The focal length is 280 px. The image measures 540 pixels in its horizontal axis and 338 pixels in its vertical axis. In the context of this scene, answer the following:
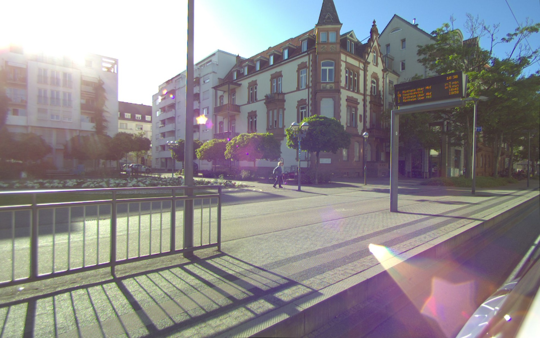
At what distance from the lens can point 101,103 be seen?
45.4 metres

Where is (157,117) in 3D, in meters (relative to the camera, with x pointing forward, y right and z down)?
(66.62, -25.91, -11.11)

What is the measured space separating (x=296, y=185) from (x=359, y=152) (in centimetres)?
1661

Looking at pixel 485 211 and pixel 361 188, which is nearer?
pixel 485 211

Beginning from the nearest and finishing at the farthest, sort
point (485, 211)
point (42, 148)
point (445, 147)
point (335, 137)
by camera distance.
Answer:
point (485, 211) < point (335, 137) < point (42, 148) < point (445, 147)

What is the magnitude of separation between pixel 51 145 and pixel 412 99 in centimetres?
4960

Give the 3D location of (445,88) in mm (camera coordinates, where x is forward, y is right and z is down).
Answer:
(6900, 4420, -1828)

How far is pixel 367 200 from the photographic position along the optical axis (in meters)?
10.7

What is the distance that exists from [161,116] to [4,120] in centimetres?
2819

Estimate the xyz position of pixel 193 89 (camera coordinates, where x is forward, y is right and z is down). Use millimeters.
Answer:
(3932, -1028, -1031)

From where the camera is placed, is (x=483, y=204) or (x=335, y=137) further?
(x=335, y=137)

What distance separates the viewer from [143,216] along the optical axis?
795 centimetres

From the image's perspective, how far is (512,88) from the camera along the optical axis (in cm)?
1634

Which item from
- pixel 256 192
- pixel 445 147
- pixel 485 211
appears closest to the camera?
pixel 485 211

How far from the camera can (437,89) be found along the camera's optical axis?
706 centimetres

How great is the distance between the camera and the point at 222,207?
9.71m

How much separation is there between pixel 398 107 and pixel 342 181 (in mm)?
15944

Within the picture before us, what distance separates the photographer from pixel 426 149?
3611 centimetres

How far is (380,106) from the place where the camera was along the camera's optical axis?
115 ft

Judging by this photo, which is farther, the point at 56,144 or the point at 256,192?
the point at 56,144

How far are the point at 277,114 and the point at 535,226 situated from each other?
2813 cm

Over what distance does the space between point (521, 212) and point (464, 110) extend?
504 inches

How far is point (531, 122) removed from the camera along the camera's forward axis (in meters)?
25.6
